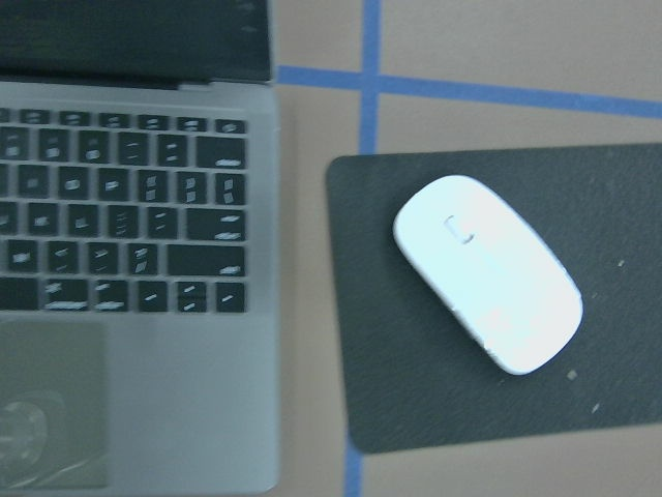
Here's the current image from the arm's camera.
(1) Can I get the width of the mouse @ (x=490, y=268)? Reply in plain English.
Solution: Just about 0.06 m.
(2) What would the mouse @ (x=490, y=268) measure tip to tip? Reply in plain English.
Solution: Maybe 0.11 m.
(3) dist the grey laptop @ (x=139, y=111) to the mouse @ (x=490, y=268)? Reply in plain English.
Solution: It comes to 0.20 m.
